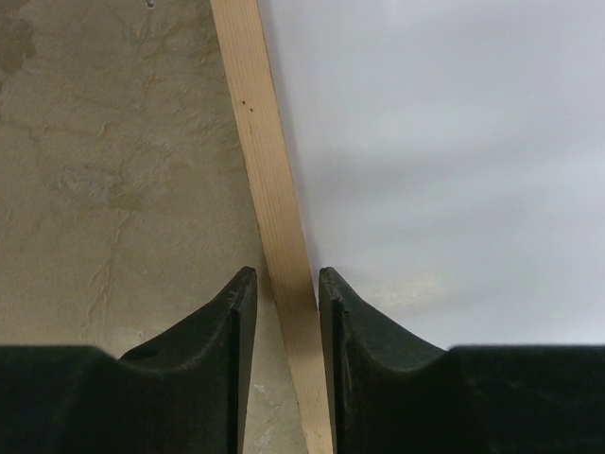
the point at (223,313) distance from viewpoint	10 centimeters.
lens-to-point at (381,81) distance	15 centimeters.
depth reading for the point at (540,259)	17 centimeters.
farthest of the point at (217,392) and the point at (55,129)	The point at (55,129).
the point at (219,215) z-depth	16 centimeters.
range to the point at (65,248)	16 centimeters.
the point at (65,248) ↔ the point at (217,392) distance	12 centimeters.
